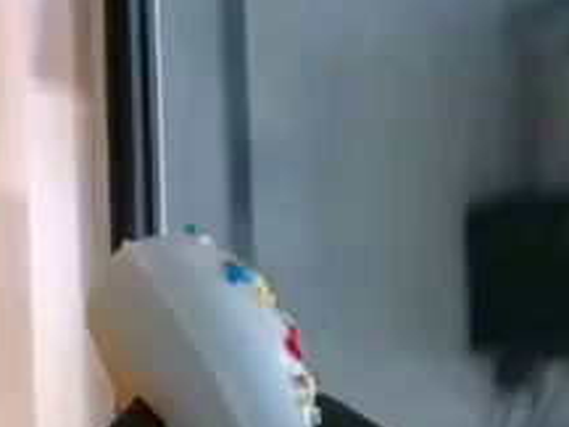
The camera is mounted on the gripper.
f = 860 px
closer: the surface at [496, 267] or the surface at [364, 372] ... The surface at [364, 372].
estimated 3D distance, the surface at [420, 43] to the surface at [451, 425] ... 3.8 feet.
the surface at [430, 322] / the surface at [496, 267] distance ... 1.2 feet.
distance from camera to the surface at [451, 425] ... 8.7 feet.
